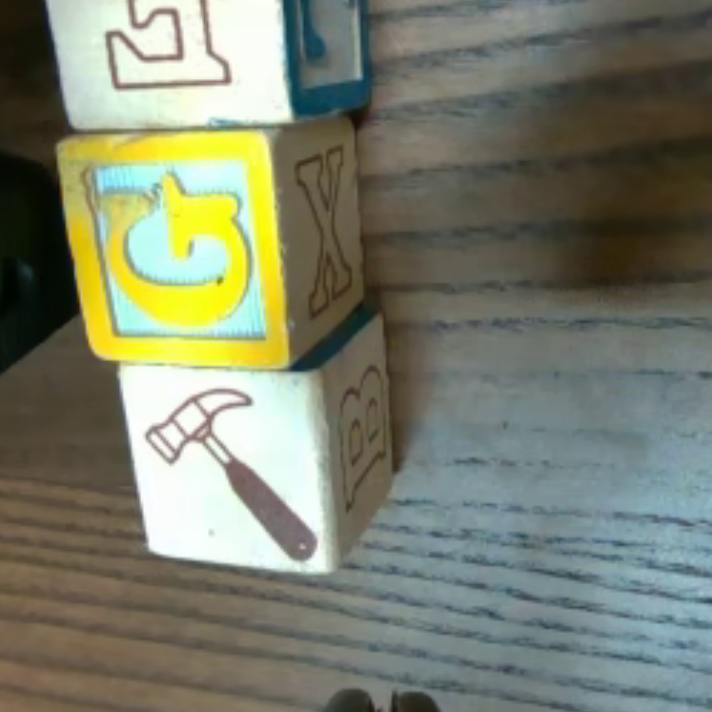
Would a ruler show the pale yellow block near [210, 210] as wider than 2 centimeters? Yes.
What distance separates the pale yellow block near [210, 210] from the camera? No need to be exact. The pale yellow block near [210, 210] sits about 11 centimeters away.
